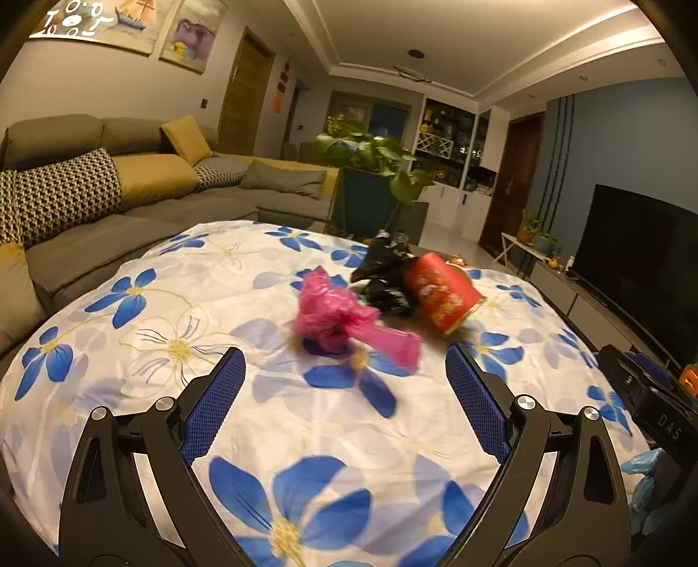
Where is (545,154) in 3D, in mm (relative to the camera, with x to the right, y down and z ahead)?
(2465, -1543, 2337)

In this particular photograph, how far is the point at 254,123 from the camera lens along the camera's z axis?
2859 millimetres

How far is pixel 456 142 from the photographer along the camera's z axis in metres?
4.14

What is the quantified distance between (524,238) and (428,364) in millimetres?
2816

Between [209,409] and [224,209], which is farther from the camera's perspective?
[224,209]

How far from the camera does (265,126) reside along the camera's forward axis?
10.341 feet

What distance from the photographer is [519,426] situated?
0.06 m

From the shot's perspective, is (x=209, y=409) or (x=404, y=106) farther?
(x=404, y=106)

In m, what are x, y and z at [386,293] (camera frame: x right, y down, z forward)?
(0.044, 0.017, 0.296)

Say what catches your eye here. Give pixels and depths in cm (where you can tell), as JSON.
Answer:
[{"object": "crumpled pink plastic bag", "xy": [345, 319], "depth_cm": 21.2}, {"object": "red paper cup", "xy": [441, 292], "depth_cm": 26.5}, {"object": "grey sofa", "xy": [133, 213]}, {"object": "crumpled black bag", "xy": [384, 279], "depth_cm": 31.4}, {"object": "flowered tablecloth", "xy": [306, 419], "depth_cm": 15.7}]

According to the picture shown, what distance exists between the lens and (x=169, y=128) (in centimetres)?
122.5

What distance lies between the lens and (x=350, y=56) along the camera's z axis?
3.21 meters

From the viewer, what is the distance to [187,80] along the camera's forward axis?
1416mm

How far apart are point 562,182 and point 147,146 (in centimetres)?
369.1

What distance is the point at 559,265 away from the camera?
1.80 meters

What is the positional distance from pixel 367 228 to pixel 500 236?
3633 mm

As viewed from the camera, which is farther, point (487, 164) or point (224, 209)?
point (487, 164)

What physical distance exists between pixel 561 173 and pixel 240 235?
126.99 inches
